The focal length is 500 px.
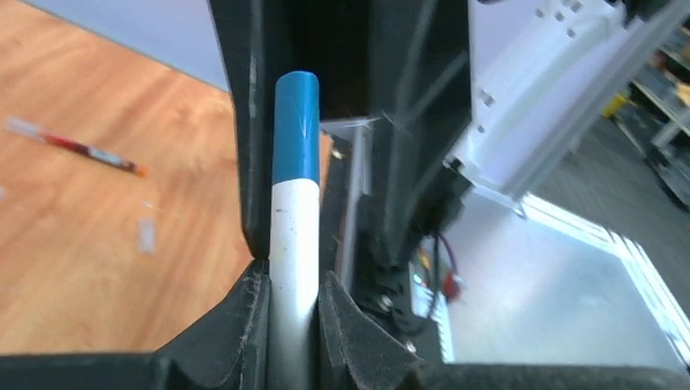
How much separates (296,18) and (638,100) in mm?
5875

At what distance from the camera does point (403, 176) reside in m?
0.13

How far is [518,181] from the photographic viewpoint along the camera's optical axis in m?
0.86

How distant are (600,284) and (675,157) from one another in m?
4.53

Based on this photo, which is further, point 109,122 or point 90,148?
point 109,122

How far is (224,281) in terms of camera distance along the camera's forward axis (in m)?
0.45

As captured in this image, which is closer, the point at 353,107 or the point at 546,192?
the point at 353,107

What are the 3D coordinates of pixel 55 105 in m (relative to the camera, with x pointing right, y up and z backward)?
(-0.326, 0.102, -0.533)

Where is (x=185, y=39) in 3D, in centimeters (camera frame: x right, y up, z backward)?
(-25.4, 24.6, -77.6)

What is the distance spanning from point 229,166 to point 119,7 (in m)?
0.37

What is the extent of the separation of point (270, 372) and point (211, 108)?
0.61 meters

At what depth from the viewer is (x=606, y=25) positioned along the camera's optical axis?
0.45 meters

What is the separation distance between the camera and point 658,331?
0.76 metres

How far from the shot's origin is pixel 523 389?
3.4 cm

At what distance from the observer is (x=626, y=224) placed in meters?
3.48

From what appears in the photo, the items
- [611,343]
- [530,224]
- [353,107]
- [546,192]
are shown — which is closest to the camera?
[353,107]

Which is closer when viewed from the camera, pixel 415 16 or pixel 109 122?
pixel 415 16

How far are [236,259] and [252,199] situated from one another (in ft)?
1.19

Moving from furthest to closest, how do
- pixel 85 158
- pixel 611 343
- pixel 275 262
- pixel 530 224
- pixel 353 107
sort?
1. pixel 530 224
2. pixel 611 343
3. pixel 85 158
4. pixel 353 107
5. pixel 275 262

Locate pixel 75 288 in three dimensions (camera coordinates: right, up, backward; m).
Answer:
(-0.216, -0.075, -0.376)

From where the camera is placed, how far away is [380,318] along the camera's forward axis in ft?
1.66

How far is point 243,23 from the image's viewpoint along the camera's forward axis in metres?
0.14

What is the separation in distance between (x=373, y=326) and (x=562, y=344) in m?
0.61
